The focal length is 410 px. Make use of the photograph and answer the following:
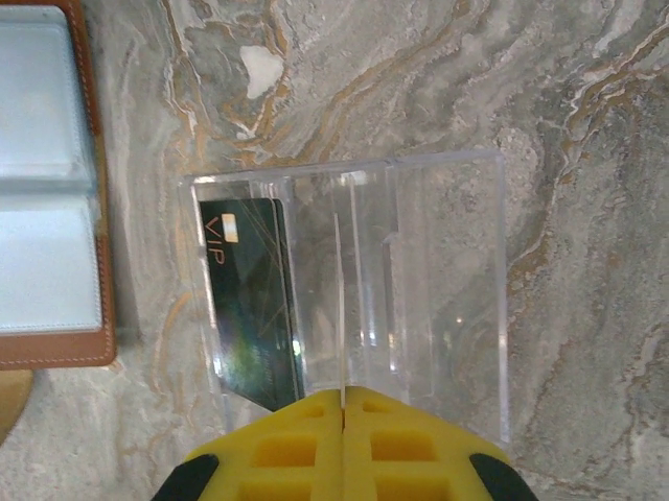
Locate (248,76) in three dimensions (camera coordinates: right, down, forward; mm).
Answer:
(-38, -75, 174)

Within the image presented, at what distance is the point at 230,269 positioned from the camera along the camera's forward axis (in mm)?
160

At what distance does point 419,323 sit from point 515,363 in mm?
57

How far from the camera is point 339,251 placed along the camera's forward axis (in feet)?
0.610

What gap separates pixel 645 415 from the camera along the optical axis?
215mm

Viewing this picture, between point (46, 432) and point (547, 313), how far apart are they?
0.828ft

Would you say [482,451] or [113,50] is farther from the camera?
[113,50]

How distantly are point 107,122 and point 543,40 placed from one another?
7.63 inches

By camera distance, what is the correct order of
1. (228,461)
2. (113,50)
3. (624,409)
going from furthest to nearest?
(624,409) → (113,50) → (228,461)

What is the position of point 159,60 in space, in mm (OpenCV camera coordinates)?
(-75, -81, 171)

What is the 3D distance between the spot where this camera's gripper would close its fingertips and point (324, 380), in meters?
0.105

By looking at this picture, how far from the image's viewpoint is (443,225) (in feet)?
0.619

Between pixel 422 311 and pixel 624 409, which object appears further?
pixel 624 409

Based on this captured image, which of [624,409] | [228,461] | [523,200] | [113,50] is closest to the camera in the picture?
[228,461]

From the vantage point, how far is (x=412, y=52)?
176mm

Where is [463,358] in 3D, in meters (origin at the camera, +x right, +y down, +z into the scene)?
(0.063, 0.053, 0.200)

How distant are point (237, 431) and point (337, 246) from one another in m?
0.122

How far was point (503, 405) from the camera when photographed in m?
0.208

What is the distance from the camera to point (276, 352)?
5.80 inches

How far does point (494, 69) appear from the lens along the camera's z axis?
0.180 m

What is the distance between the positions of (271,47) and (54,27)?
0.288ft

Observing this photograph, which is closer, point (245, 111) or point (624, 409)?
point (245, 111)

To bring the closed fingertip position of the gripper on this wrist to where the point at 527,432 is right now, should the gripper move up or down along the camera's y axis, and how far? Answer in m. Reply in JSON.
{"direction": "down", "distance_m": 0.060}

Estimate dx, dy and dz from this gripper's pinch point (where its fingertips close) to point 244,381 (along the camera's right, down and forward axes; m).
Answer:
(-0.039, 0.019, 0.075)

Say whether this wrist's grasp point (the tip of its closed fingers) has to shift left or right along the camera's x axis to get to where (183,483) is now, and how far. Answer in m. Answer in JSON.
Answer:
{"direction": "left", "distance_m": 0.022}

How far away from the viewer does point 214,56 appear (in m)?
0.172
